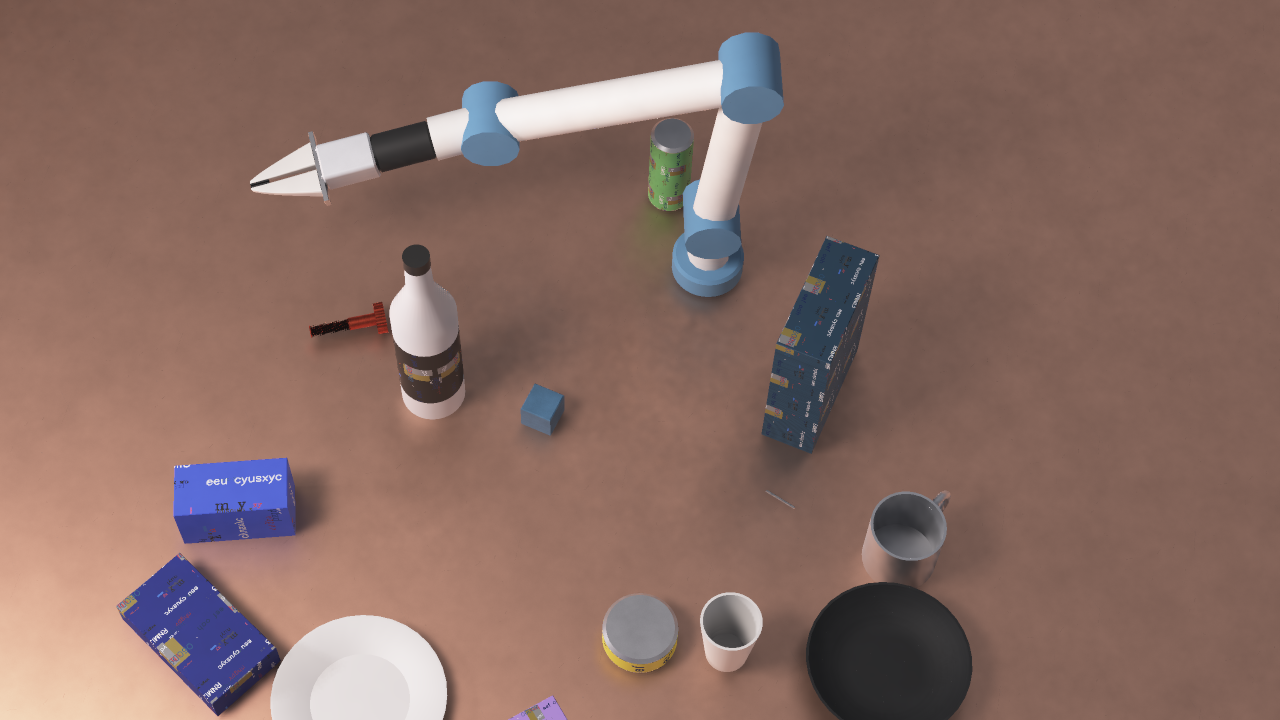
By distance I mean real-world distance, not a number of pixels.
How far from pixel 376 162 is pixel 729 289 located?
47.1 cm

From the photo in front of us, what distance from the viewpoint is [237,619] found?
2.251 meters

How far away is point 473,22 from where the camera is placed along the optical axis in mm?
2730

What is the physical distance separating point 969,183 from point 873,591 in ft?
1.989

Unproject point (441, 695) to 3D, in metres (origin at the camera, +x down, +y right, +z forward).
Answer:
(0.370, -0.219, 2.238)

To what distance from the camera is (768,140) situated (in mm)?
2644

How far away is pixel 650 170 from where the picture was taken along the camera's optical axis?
2.534 m

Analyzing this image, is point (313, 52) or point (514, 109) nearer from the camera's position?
point (514, 109)

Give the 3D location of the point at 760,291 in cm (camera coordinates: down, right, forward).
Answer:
(-8.5, 15.0, 252.8)

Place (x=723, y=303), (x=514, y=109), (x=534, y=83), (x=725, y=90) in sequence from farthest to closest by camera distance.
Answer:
(x=534, y=83) → (x=723, y=303) → (x=514, y=109) → (x=725, y=90)

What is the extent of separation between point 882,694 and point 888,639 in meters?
0.067

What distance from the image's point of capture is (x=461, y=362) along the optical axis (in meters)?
2.375

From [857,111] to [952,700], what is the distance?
827 mm

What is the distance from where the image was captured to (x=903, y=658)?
2.285 metres

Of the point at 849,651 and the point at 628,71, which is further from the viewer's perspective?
the point at 628,71

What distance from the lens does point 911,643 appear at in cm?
229.4

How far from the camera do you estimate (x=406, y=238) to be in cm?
255.4
